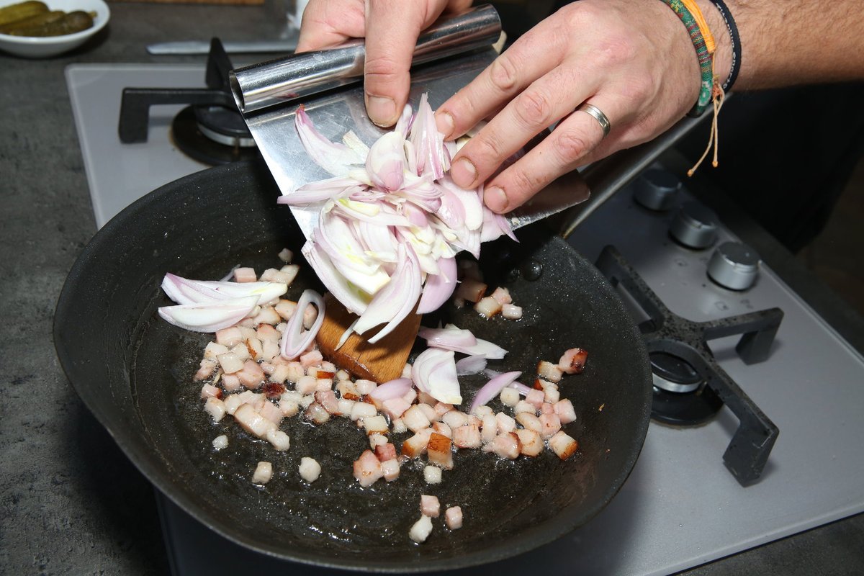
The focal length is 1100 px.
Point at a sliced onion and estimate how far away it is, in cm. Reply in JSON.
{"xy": [209, 313], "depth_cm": 66.8}
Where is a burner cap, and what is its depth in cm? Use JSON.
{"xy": [204, 143], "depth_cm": 84.4}
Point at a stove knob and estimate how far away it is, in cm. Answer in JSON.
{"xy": [734, 266], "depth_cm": 81.7}
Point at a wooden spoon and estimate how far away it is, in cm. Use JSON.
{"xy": [360, 347], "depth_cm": 67.1}
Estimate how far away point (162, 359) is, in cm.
65.2
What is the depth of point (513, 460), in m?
0.645
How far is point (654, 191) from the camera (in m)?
0.883
